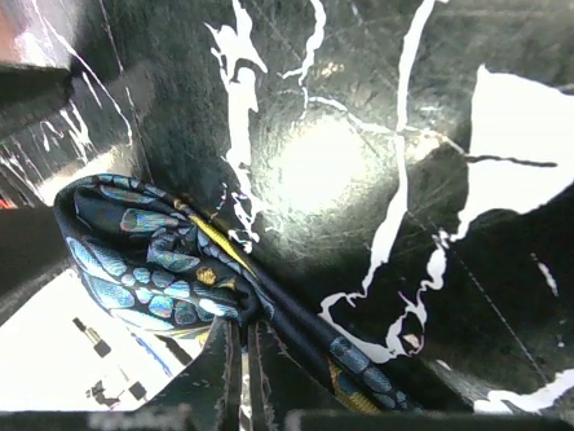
In this photo, does the surface at (195, 245) lie less than 90 millimeters from the point the shot was taken from?
Answer:
no
Need depth of the surface at (3, 212) from the camera.
Answer:
about 195 millimeters
In this picture, how far from the camera is the surface at (4, 64)?
Answer:
about 143 millimeters
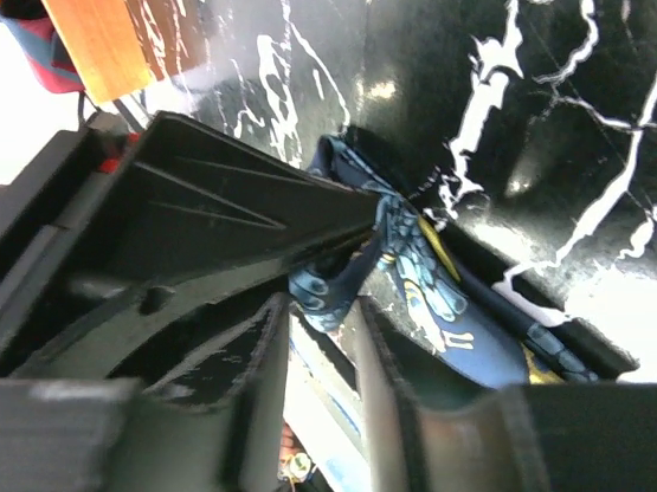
In this photo, does the surface at (337, 175) lie less than 100 millimeters from the point the shot was taken from?
Answer:
no
Need depth of the surface at (535, 257) from the camera.
Answer:
about 120 millimeters
In this picture, how far from the camera is the surface at (364, 332)?
Answer:
about 110 millimeters
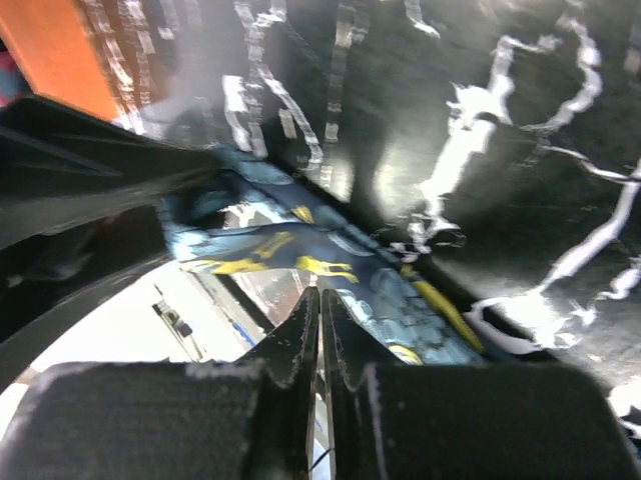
In this photo, does the surface at (367, 108) lie less than 200 millimeters from the point the shot was taken from?
Answer:
yes
Need depth of the surface at (294, 140) from the camera.
Answer:
about 148 millimeters
In this picture, how far from the camera is the surface at (483, 203)?
Answer:
about 97 millimeters
